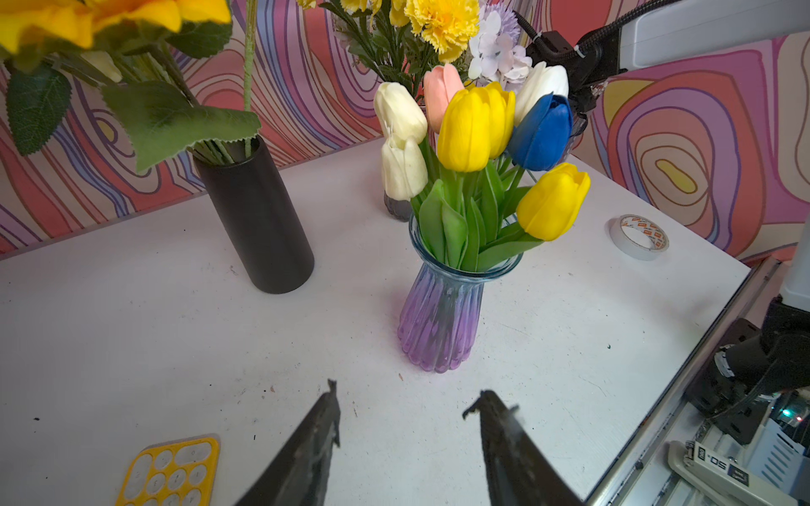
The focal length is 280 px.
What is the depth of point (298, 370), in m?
0.372
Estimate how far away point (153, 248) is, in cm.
47.5
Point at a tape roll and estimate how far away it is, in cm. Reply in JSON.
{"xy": [645, 251], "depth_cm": 51.4}
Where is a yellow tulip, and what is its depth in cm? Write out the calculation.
Pixel: (549, 206)
Edges: (533, 186), (576, 217)
Apparent size = √((576 - 533)² + (217 - 186)²) = 53 px
Real size ≈ 2.9 cm
Distance from the camera = focal length × real size / apparent size = 280 × 2.9 / 53 = 15.3 cm
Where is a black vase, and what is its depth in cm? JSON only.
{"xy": [246, 188], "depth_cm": 30.6}
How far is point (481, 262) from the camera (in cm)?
23.5
